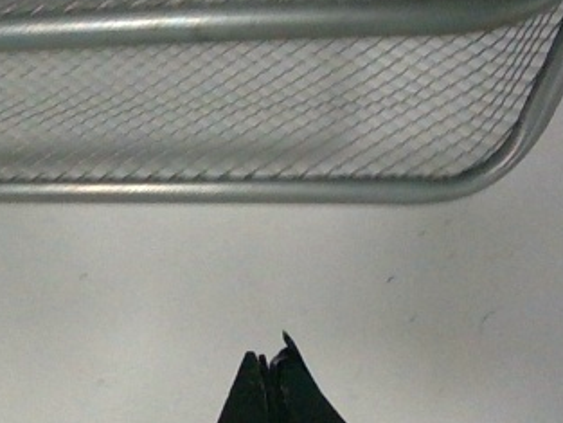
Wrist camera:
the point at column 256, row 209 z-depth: 0.211 m
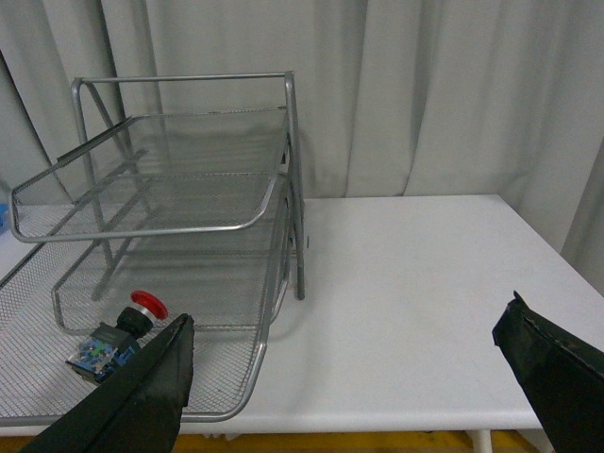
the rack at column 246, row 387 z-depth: 0.259 m
